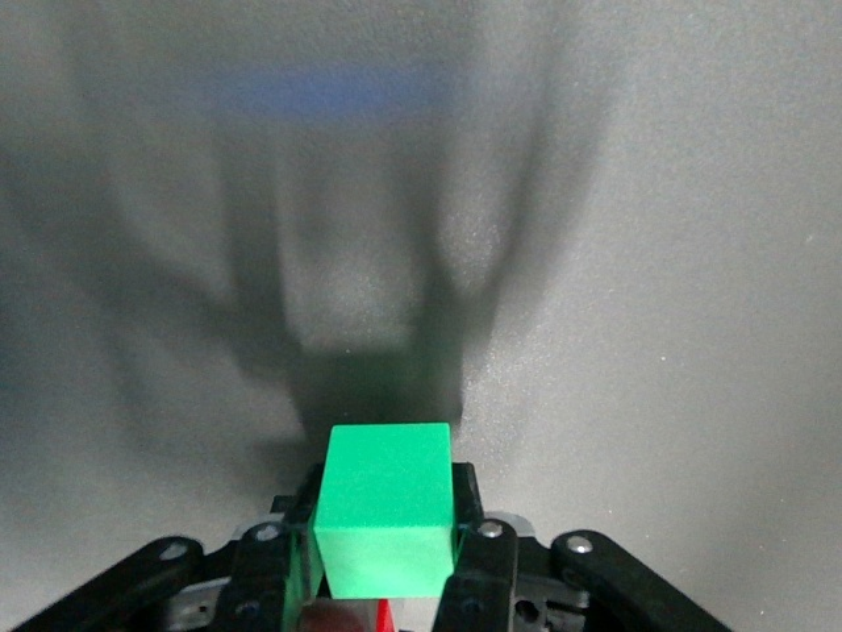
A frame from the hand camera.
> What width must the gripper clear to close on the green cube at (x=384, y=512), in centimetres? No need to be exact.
3 cm
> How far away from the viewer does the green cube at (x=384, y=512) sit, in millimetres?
126 mm
